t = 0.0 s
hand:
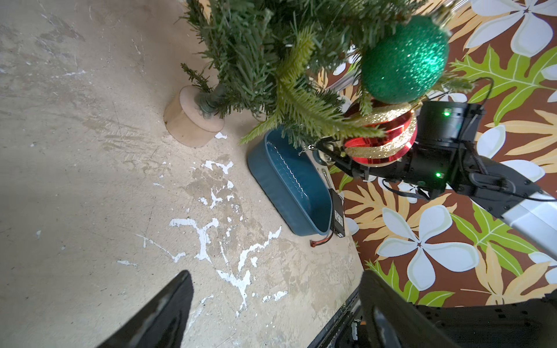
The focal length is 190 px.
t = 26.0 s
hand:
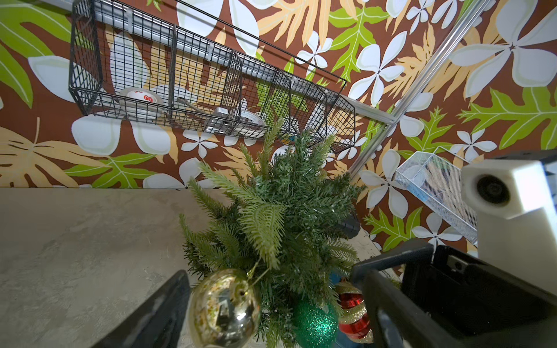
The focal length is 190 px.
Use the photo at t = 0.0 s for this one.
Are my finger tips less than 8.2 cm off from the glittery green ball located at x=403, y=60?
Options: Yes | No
No
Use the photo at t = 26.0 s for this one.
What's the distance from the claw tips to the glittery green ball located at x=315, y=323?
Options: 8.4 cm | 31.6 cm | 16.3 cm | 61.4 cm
16.3 cm
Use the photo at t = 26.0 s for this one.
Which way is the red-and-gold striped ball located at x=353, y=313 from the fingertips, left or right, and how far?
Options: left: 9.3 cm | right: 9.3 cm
right: 9.3 cm
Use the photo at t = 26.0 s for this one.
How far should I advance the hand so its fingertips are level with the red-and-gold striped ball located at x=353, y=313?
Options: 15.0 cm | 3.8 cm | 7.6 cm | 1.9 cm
7.6 cm
